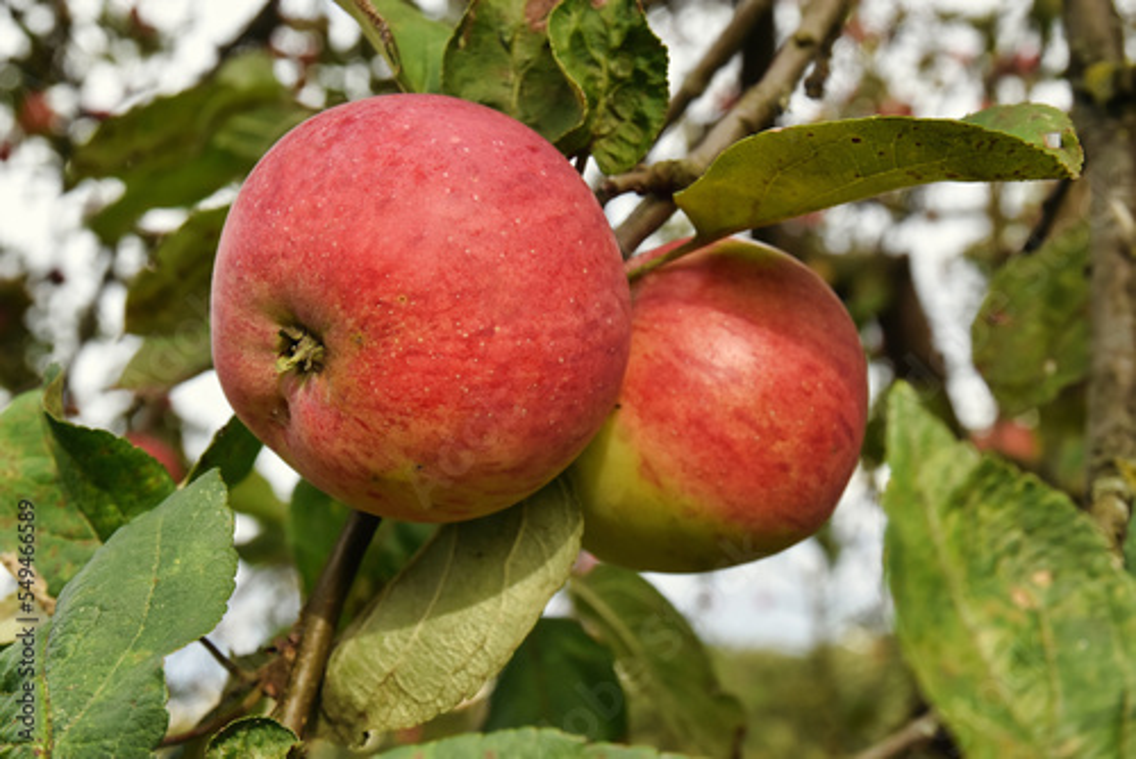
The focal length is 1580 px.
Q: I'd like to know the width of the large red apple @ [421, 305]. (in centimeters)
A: 7.1 centimeters
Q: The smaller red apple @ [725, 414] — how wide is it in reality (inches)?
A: 2.5 inches
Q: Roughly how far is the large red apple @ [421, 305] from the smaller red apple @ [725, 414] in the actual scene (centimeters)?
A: 6.7 centimeters
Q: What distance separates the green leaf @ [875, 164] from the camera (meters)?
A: 0.265 meters
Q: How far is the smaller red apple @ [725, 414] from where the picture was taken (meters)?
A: 0.292 meters
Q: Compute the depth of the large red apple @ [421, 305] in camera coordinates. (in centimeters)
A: 25.4 centimeters
